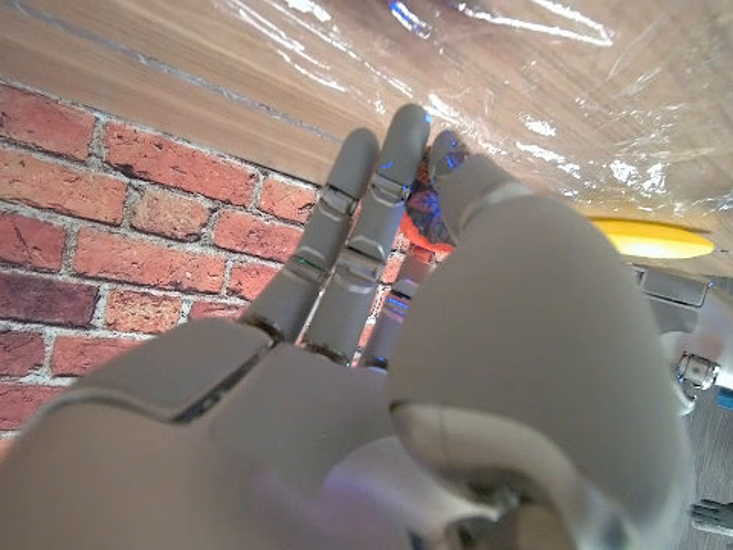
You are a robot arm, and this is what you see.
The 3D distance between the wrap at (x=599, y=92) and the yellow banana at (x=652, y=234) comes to 28.1cm.
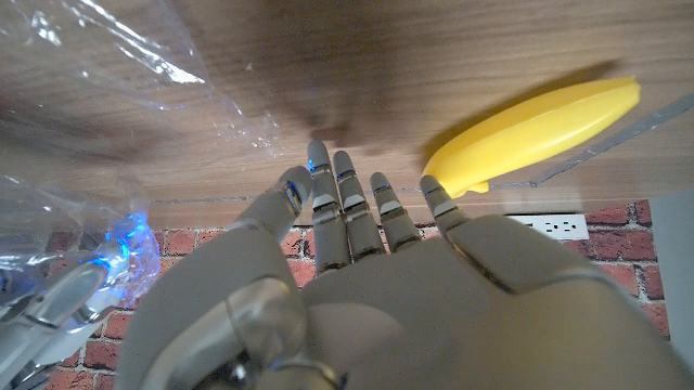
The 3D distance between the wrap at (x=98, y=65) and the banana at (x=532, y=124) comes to 22.1cm.
